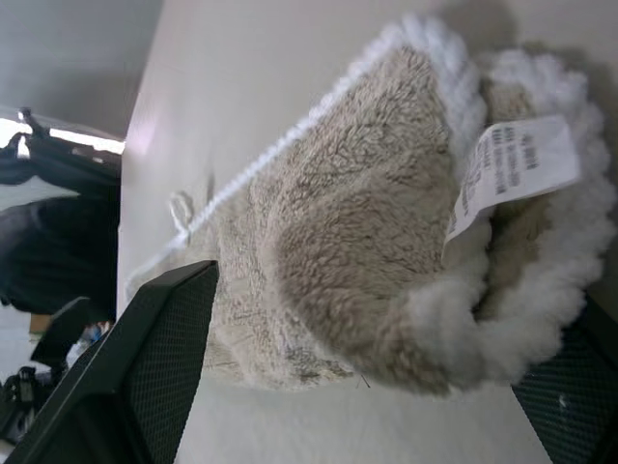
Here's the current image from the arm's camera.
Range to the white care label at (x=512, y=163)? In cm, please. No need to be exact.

Measured from the camera, the white care label at (x=512, y=163) is 7 cm away.

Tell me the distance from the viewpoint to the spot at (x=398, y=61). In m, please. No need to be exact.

The spot at (x=398, y=61) lies at roughly 0.10 m from the camera.

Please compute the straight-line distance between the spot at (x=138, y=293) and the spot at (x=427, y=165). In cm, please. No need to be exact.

The real-world distance between the spot at (x=138, y=293) and the spot at (x=427, y=165) is approximately 7 cm.

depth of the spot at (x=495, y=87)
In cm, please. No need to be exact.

The spot at (x=495, y=87) has a depth from the camera of 8 cm.

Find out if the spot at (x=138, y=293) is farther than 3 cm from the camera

Yes.

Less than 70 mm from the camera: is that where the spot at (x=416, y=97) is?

No.

